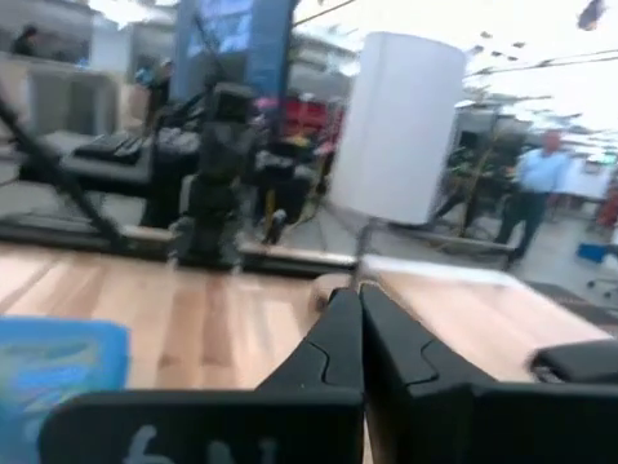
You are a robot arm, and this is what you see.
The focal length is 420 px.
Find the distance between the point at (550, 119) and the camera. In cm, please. roughly 454 cm
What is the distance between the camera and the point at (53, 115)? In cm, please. roughly 326 cm
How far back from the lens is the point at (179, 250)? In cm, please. roughly 74 cm
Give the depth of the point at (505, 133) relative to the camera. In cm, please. roughly 441 cm
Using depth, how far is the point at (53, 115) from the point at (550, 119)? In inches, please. roughly 188 in
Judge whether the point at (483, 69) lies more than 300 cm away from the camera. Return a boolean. true
